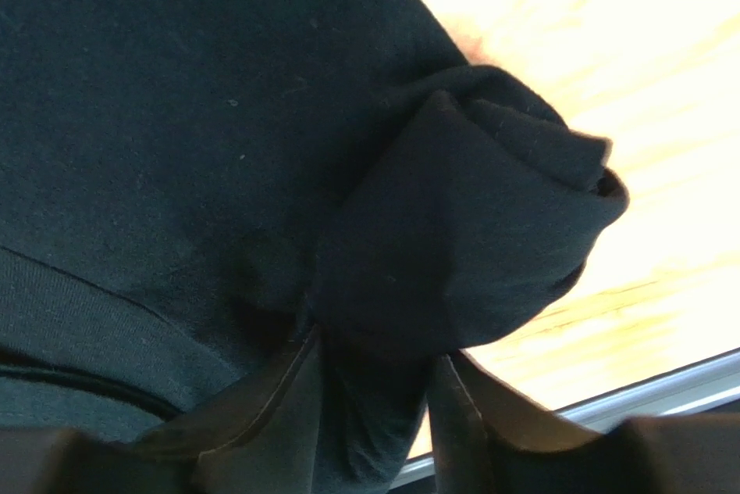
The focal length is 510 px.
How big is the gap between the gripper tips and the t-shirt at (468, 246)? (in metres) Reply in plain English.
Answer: Straight-line range from the fingertips to the t-shirt at (468, 246): 0.045 metres.
